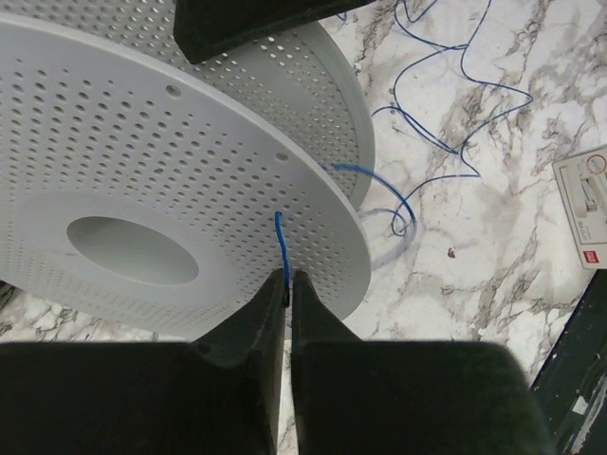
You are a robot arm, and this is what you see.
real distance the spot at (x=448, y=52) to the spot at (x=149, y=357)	40 cm.
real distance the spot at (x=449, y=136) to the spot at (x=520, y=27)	15 cm.
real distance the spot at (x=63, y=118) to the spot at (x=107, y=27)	7 cm.
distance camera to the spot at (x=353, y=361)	3 cm.
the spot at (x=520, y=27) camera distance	37 cm.
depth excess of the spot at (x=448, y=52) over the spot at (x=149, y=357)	32 cm.
